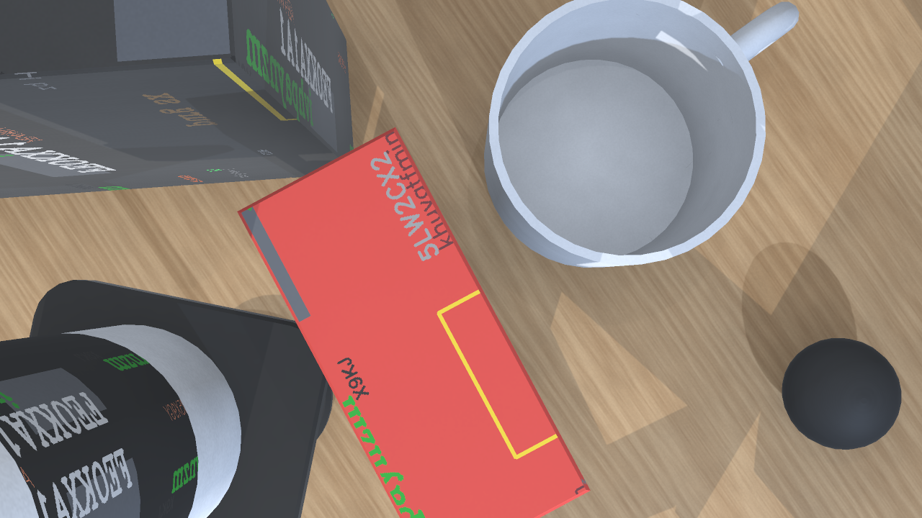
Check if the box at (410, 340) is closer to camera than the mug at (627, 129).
Yes
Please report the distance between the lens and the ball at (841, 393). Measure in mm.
340
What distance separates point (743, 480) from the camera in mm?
381
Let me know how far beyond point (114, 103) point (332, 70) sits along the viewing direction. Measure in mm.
117
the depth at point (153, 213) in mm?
385
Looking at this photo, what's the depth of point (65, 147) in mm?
273
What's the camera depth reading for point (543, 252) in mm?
363
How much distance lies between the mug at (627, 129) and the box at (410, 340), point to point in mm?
209
